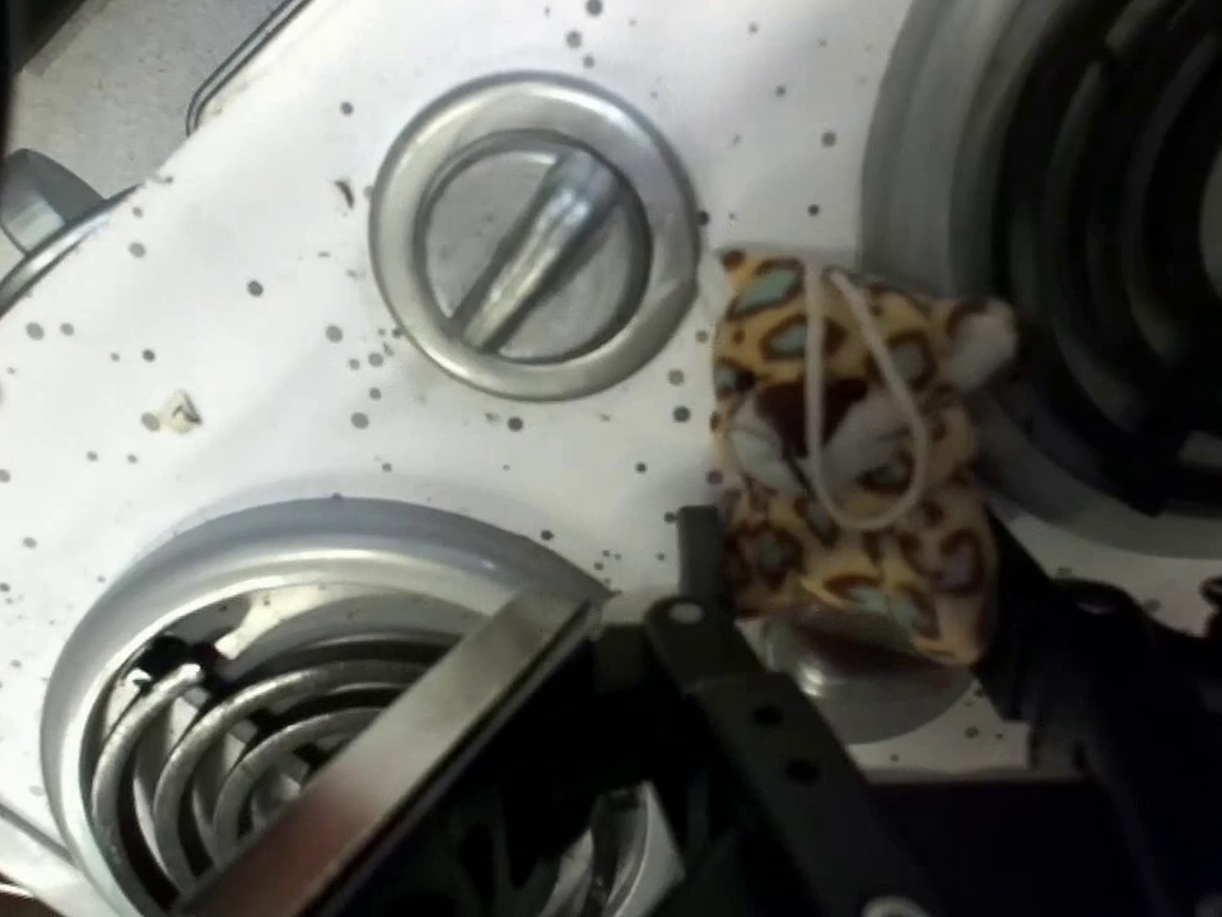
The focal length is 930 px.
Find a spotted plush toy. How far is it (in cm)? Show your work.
Pixel: (857, 530)
Edge pixels: (836, 631), (870, 280)
Size in the image = √((870 - 836)² + (631 - 280)²) = 353 px
Real size ≈ 5.9 cm
Depth = focal length × real size / size in the image = 930 × 5.9 / 353 = 15.5 cm
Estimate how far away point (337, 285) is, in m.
0.16
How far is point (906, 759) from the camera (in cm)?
20.8
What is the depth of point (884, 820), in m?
0.08
